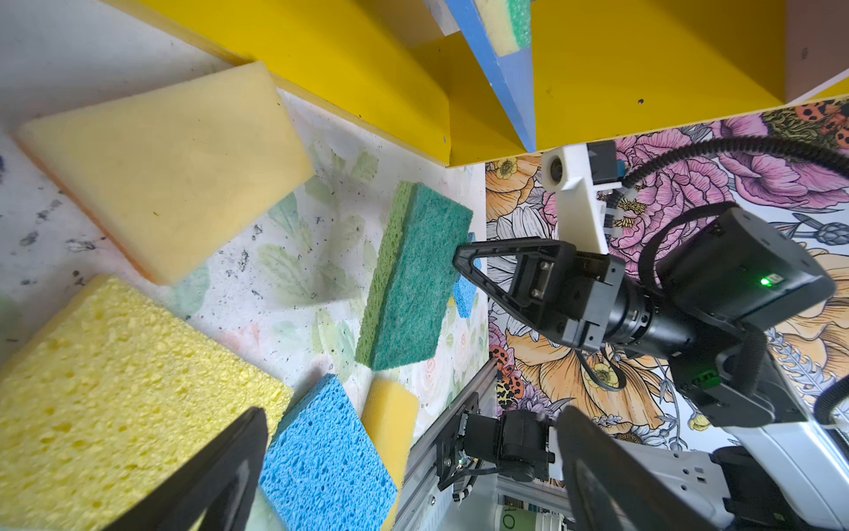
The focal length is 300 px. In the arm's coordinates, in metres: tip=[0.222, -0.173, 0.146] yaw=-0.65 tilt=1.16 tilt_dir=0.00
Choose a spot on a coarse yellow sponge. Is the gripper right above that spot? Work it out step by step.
Coarse yellow sponge: pixel (122, 390)
Where the gripper would land: (198, 380)
Error right in the picture: about -0.030 m
Error up in the picture: about 0.003 m
Picture right, in the arm's axes = (cos(yaw), sin(yaw)) = (cos(-0.65), sin(-0.65)) = (0.796, -0.605)
Picture up, in the arm's axes = (-sin(yaw), cos(yaw)) = (0.605, 0.796)
Move = error right * picture right + error up * picture up = -0.030 * (0.796, -0.605) + 0.003 * (0.605, 0.796) = (-0.022, 0.021) m
Goal = tip + move = (0.222, -0.173) + (-0.022, 0.021) = (0.200, -0.152) m
Length of the move = sqrt((-0.022)^2 + 0.021^2) = 0.030 m
Lined up (within 0.02 m)? 0.030 >= 0.02, so no
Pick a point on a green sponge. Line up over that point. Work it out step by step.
Green sponge: pixel (414, 279)
Where the gripper would land: (198, 380)
Error right in the picture: about 0.089 m
Error up in the picture: about 0.049 m
Picture right, in the arm's axes = (cos(yaw), sin(yaw)) = (cos(-0.65), sin(-0.65)) = (0.796, -0.605)
Picture up, in the arm's axes = (-sin(yaw), cos(yaw)) = (0.605, 0.796)
Move = error right * picture right + error up * picture up = 0.089 * (0.796, -0.605) + 0.049 * (0.605, 0.796) = (0.100, -0.015) m
Goal = tip + move = (0.222, -0.173) + (0.100, -0.015) = (0.322, -0.188) m
Length of the move = sqrt(0.100^2 + (-0.015)^2) = 0.101 m
Lined up already (within 0.02 m)? 0.101 >= 0.02, so no
